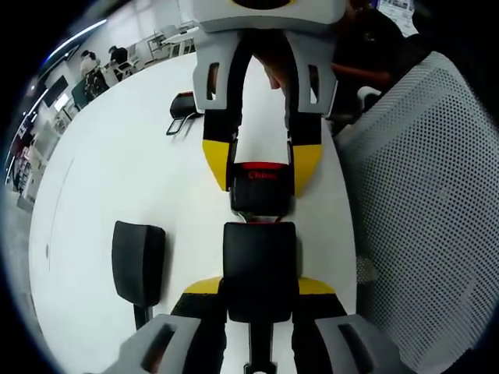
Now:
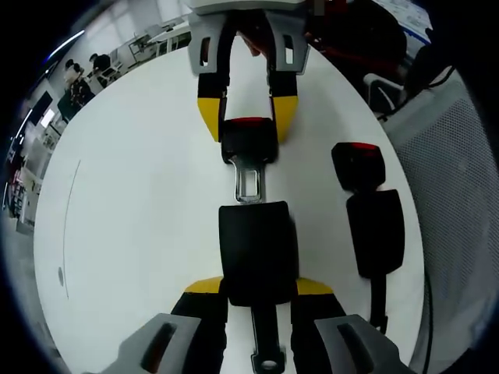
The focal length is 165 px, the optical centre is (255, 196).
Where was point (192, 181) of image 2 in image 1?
[120, 184]
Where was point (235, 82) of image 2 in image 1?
hidden
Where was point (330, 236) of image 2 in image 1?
[204, 257]
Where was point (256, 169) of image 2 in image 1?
moved
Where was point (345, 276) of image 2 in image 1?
hidden
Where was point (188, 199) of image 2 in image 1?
[114, 197]
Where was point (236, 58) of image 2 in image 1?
hidden
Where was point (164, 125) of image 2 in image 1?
[121, 133]
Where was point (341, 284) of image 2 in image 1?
hidden
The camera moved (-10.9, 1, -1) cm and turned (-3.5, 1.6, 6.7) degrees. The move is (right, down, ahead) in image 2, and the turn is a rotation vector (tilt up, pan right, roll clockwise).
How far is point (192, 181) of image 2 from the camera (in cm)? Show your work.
In image 1: (120, 184)
Lens distortion: too large to triangulate
Depth ~ 15.8 cm
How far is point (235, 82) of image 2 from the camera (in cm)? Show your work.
In image 1: hidden, so can't triangulate
Depth ~ 21.1 cm
